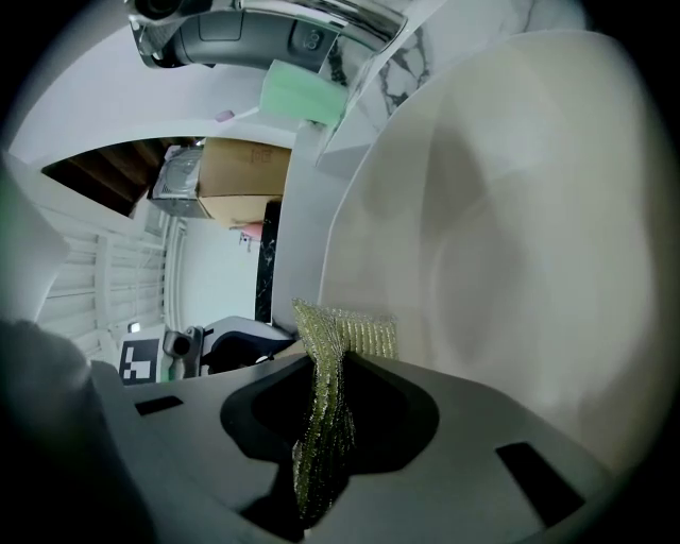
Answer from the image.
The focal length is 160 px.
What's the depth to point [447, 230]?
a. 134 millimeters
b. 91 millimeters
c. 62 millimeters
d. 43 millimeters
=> a. 134 millimeters
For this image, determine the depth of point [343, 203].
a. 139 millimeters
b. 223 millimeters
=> a. 139 millimeters
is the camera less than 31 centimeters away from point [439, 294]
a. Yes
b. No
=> a. Yes
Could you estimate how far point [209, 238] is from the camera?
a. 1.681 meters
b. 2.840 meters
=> a. 1.681 meters
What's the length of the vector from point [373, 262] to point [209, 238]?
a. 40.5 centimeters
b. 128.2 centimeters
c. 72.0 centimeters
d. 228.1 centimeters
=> d. 228.1 centimeters
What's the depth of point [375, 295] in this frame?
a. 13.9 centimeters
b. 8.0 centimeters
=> a. 13.9 centimeters
